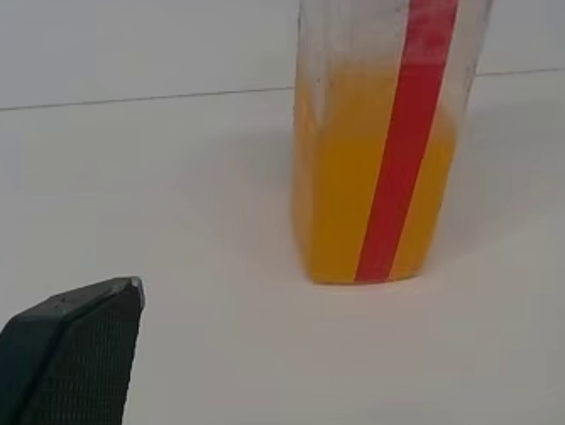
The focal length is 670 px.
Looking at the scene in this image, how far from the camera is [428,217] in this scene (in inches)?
7.50

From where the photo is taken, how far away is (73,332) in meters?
0.08

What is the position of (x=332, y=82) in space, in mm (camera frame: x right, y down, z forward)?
(12, -31, 161)

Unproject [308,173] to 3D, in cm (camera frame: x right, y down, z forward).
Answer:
(0.7, -1.1, 18.8)

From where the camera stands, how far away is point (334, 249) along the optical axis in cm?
19.7

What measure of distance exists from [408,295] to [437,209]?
3.5 centimetres

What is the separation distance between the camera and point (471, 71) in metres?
0.16

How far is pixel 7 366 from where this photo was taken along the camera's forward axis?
69mm

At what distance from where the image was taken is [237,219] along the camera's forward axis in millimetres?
234

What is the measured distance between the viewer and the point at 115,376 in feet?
0.30

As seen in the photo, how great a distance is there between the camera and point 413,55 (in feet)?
0.51

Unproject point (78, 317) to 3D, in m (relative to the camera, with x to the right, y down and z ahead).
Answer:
(-0.024, 0.013, 0.080)

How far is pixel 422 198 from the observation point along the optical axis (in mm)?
185

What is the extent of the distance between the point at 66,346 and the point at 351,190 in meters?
0.12

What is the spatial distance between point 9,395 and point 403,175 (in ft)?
0.43
